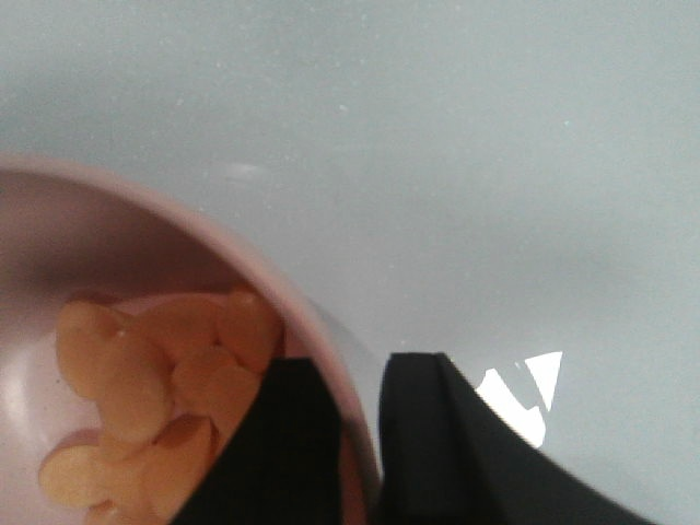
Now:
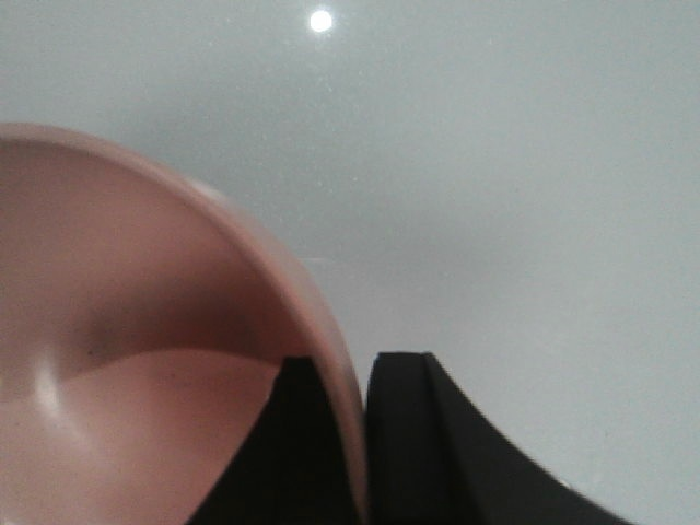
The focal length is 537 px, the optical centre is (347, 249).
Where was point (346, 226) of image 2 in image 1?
[263, 82]
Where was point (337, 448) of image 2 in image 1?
on the gripper
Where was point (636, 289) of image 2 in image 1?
out of view
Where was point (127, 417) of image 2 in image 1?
out of view
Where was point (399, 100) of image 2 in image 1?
out of view
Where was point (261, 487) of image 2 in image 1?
on the gripper
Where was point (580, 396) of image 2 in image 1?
[673, 341]
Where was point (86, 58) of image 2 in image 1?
out of view
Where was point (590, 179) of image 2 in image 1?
out of view
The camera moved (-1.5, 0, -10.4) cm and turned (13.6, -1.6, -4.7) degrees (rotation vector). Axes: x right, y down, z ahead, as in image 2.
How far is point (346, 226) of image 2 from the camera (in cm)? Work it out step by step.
Match in image 1: (263, 82)
Lens distortion: small
Without the rotation = (263, 82) rotated by (-13.6, 1.6, 4.7) degrees = (290, 209)
Shift in x = 290 - 346 = -56 px
Pixels from centre = 290 - 347 = -57 px
Depth = (focal length × move right - pixels from centre × move ahead) / shift = (537 × (-1.5) - (-57) × (-10.4)) / (-56) = (-805.5 - 592.8) / (-56) = -1398.3 / (-56) = 25.0 cm
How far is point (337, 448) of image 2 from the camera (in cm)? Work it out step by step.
Match in image 1: it moves with the camera, so can't triangulate
Depth ≈ 8.3 cm
